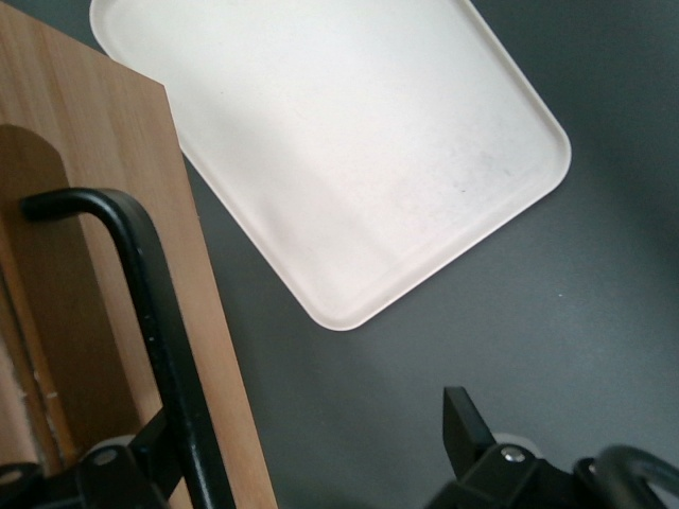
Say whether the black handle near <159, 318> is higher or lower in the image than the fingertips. higher
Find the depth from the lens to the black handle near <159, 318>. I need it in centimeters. 11.3
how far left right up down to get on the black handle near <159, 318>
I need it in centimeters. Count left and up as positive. [4.1, 4.1]
